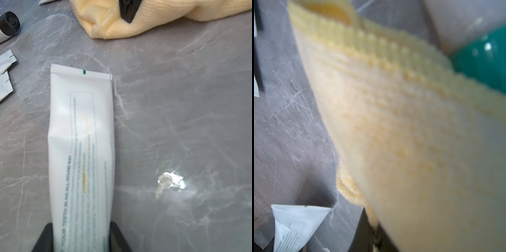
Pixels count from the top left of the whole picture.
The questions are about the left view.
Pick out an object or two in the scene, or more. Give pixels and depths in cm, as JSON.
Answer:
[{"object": "white toothpaste tube", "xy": [83, 153], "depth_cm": 10.4}]

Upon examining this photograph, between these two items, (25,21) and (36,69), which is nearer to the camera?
(36,69)

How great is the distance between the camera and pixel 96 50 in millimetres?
179

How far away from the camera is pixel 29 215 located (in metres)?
0.115

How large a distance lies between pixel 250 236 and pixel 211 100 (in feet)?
0.220

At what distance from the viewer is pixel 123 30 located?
17.0 centimetres

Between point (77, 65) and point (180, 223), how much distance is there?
15.0 centimetres

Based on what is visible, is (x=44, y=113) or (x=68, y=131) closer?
(x=68, y=131)

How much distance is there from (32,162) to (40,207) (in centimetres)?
3.7

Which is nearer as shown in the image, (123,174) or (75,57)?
(123,174)

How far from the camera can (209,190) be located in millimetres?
101

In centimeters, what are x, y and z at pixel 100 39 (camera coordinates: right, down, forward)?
(-2.7, -8.2, 18.5)

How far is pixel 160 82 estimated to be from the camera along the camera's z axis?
0.459 ft

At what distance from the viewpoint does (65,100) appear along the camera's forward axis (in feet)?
0.394

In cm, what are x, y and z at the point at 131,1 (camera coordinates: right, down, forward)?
(0.2, -9.9, 16.0)

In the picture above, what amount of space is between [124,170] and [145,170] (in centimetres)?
1.3

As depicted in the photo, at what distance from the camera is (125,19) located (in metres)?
0.170

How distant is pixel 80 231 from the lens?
8.2cm
